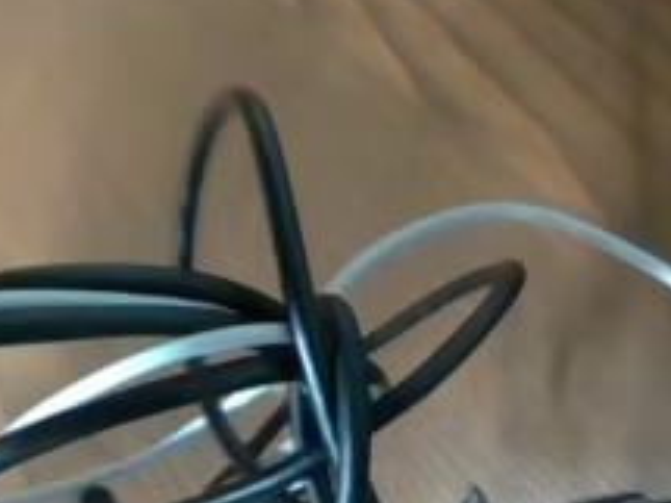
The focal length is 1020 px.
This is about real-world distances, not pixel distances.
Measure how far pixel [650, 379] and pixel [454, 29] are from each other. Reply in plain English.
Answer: I get 132 millimeters.
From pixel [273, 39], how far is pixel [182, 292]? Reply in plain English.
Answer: They're about 259 millimeters apart.
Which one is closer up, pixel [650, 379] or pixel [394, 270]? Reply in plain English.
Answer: The closer one is pixel [650, 379].
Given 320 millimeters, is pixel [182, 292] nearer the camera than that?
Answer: Yes.
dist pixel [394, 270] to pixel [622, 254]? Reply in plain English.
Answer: Around 77 millimeters.
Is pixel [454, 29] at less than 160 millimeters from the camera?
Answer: No.
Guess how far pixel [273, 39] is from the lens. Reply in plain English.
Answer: Its depth is about 392 millimeters.
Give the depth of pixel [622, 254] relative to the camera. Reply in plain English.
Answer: Approximately 280 millimeters.
